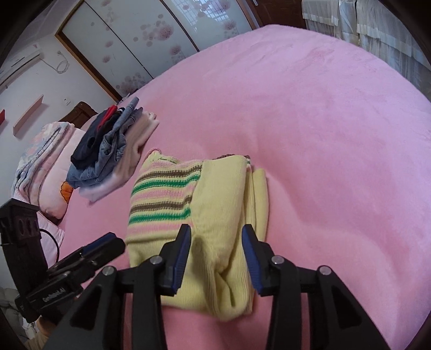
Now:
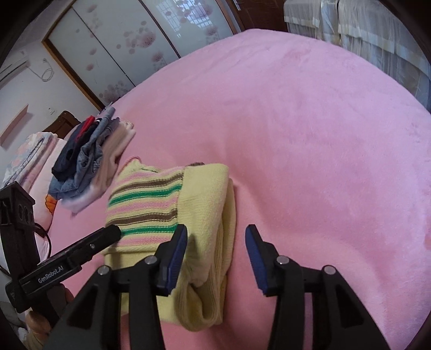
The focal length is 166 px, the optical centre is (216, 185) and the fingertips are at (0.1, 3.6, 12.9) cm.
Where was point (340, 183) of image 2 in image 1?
[365, 180]
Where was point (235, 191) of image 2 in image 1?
[267, 183]
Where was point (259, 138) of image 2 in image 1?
[290, 133]
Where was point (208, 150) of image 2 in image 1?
[239, 142]
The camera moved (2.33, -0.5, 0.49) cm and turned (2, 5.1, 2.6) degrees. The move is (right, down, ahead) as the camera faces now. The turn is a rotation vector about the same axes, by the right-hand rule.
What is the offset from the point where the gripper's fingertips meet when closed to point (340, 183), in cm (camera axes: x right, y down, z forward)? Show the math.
Same point in image 1: (365, 180)
Lens distortion: too large to triangulate
Depth by eye ~ 13.8 cm
Right of the camera ~ 13.0 cm
Down from the camera ~ -0.3 cm
Offset = (right, down, depth) - fingertips = (13.0, -0.3, 13.8) - (0.1, 3.6, 12.9) = (12.9, -3.9, 0.9) cm
Between the fingers? no
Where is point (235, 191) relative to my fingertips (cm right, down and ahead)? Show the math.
Same point in image 1: (267, 183)
Lens distortion: too large to triangulate
Depth by eye ~ 19.4 cm
Right of the camera = (x - centre x) * depth / focal length = (235 - 216) * 19.4 / 166 = 2.2 cm
Down from the camera = (y - centre y) * depth / focal length = (191 - 185) * 19.4 / 166 = 0.7 cm
Offset = (right, down, depth) - fingertips = (2.2, 0.7, 19.4) - (0.1, 3.6, 12.9) = (2.1, -2.9, 6.5) cm
Between the fingers? no
